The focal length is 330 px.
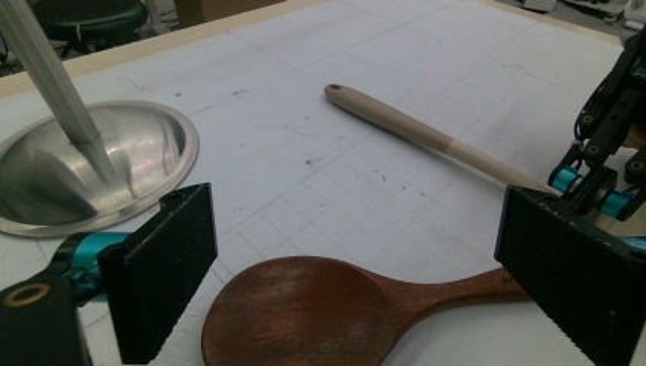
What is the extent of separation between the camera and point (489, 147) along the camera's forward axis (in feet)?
0.939

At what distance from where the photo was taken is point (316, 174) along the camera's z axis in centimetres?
25.0

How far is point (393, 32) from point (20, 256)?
446 mm

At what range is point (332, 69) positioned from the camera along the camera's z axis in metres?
0.365

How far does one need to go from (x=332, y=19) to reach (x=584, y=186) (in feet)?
1.251

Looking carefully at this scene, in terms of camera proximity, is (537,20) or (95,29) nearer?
(537,20)

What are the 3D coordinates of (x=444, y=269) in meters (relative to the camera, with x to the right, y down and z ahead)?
(0.074, 0.053, 0.201)

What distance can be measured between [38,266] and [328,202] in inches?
6.89

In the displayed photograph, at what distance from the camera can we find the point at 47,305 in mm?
55

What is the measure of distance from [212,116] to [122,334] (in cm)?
25.4

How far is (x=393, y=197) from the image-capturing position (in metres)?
0.239

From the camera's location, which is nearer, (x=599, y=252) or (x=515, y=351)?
(x=599, y=252)

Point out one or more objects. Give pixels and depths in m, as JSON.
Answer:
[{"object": "brown wooden spoon", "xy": [305, 313], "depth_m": 0.166}]

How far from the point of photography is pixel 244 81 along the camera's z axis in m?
0.338

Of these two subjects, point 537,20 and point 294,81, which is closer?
point 294,81

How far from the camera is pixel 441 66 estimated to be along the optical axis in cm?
38.6

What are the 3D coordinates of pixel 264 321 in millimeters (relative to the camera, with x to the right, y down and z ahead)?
(-29, 68, 161)

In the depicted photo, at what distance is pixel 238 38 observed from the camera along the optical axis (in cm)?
40.6
